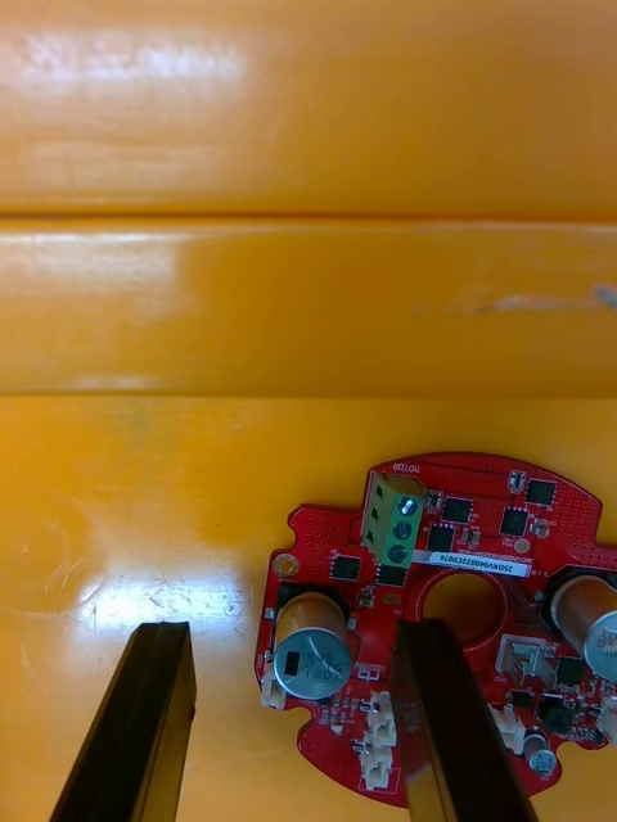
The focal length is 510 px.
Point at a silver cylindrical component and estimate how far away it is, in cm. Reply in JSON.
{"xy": [311, 649], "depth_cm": 10.1}
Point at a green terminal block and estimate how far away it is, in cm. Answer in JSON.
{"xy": [392, 511], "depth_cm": 9.9}
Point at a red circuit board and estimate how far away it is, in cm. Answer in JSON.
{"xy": [566, 532], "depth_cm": 11.5}
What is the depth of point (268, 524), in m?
0.120
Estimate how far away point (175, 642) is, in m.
0.120
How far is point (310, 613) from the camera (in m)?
0.107
